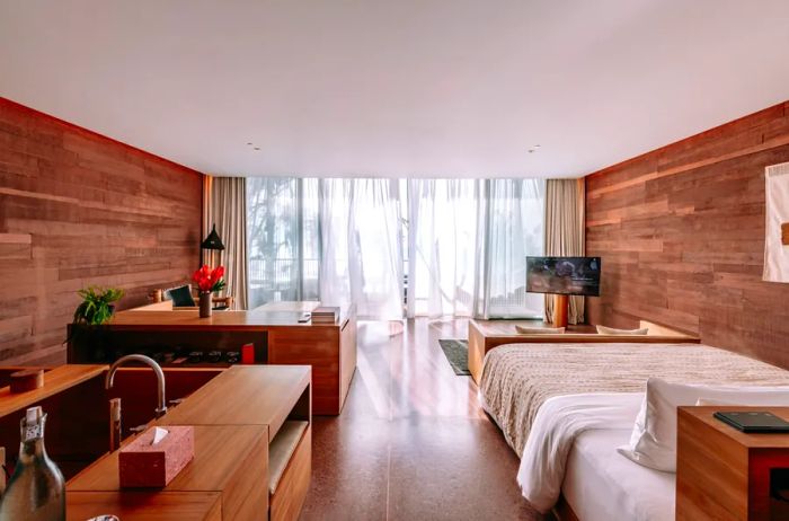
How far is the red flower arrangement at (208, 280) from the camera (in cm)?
321.5
